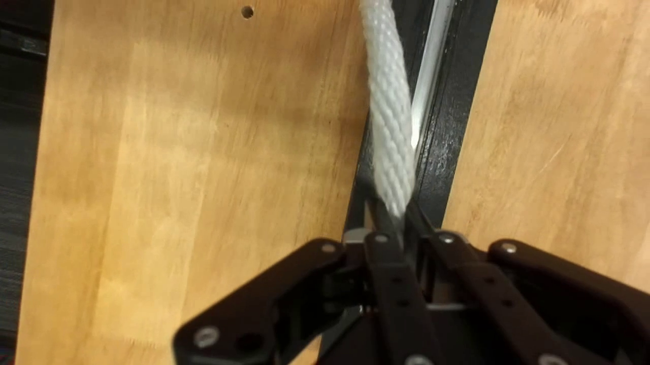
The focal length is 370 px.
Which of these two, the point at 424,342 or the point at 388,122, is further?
the point at 388,122

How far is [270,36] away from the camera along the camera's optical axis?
300mm

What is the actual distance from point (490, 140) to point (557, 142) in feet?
0.18

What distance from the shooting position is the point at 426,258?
0.424 feet

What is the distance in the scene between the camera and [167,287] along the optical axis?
335 mm

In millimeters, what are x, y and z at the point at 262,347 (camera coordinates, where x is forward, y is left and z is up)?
(85, 15, -37)

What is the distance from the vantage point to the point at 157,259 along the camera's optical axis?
33.1cm

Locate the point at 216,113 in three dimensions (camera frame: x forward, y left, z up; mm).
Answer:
(310, 92, 59)

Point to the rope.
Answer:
(391,111)

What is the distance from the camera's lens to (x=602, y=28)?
0.30 m

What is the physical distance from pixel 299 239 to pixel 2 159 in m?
1.30

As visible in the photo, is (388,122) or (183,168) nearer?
(388,122)

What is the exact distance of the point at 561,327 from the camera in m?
0.11

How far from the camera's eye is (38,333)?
343 millimetres

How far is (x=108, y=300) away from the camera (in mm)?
337

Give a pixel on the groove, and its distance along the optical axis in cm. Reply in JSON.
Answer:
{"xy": [431, 66], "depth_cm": 25.2}

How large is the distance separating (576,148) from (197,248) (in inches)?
13.22

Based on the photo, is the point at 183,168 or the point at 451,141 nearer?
the point at 451,141

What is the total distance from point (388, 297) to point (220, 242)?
262mm
